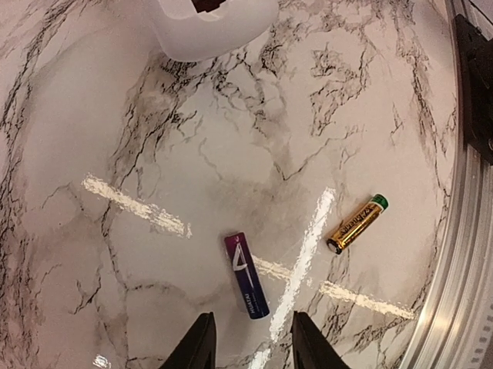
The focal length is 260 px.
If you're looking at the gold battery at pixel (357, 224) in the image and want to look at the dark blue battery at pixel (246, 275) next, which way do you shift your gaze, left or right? Left.
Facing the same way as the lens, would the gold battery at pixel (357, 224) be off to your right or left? Right.
